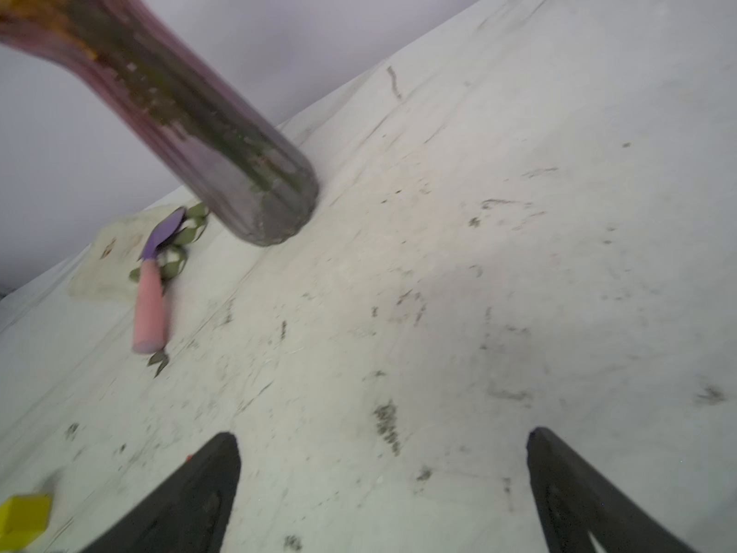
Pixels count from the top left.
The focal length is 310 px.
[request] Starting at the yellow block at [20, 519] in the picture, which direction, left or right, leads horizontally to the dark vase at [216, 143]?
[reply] right
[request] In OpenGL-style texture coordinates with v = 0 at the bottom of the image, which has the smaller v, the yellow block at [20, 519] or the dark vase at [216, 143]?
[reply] the yellow block
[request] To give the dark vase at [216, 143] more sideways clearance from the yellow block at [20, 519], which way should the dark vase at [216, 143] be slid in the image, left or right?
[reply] right
